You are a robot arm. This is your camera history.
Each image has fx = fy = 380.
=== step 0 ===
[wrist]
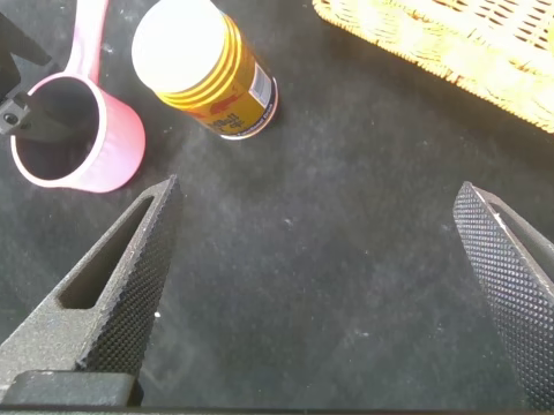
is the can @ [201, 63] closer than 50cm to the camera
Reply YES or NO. YES
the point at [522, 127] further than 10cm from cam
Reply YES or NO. YES
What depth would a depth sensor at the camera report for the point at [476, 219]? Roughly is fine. 11cm
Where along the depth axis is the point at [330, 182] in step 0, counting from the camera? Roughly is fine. 27cm
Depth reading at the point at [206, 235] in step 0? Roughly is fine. 30cm
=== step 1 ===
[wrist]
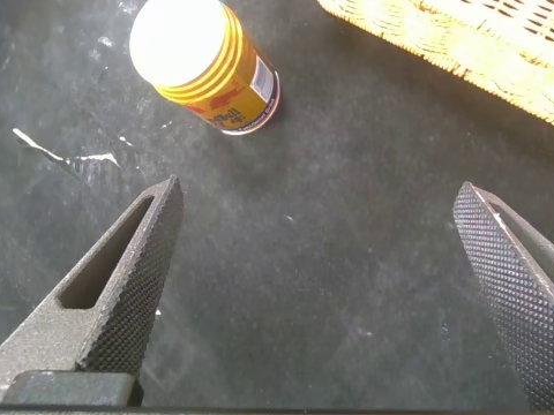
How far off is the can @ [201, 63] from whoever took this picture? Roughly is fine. 20cm
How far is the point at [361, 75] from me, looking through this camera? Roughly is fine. 26cm
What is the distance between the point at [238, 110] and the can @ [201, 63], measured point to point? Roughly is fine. 5cm
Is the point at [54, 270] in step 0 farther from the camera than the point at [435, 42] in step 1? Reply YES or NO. YES
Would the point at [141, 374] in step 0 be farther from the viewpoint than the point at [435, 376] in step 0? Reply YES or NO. YES
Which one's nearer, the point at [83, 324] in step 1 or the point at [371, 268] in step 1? the point at [83, 324] in step 1
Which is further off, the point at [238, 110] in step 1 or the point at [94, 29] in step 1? the point at [94, 29] in step 1
